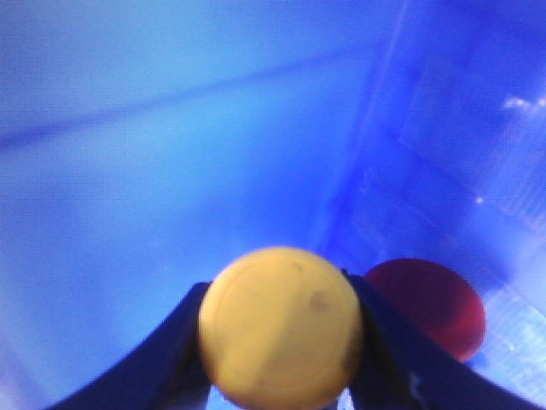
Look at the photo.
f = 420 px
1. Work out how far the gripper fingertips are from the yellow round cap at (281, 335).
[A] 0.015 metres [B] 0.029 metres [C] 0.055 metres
B
